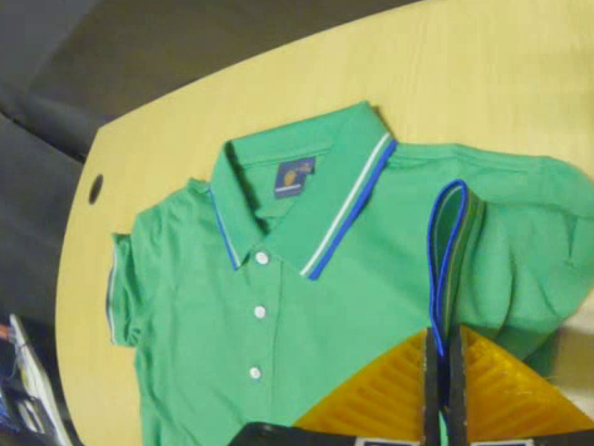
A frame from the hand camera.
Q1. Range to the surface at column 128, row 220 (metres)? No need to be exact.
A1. 0.49 m

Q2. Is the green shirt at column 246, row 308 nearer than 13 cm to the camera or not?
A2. no

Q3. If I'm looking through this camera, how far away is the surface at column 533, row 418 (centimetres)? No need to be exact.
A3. 8 cm

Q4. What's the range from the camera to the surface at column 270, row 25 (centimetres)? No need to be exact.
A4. 34 cm

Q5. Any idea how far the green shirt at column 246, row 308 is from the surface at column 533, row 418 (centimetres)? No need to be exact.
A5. 23 cm

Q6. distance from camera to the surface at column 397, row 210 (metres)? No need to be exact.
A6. 0.23 m

